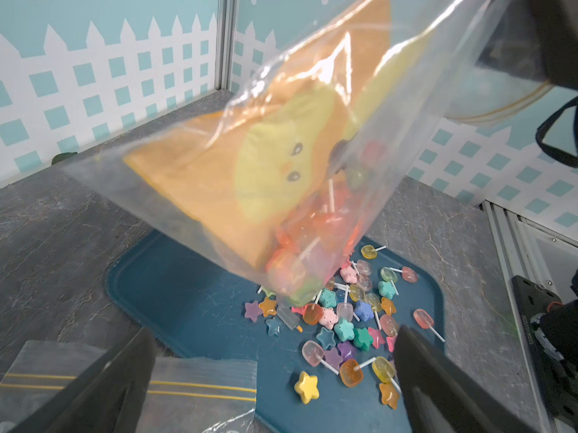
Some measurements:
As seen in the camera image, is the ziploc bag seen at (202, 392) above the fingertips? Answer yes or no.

no

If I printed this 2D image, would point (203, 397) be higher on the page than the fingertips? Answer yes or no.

no

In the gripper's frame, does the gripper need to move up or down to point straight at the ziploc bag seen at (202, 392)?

down

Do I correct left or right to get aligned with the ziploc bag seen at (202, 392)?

left

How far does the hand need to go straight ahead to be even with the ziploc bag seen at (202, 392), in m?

0.046

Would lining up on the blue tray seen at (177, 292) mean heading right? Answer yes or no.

no

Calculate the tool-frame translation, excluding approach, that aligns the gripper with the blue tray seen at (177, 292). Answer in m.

0.111 left, 0.135 down

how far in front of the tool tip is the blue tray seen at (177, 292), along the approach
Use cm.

15.5

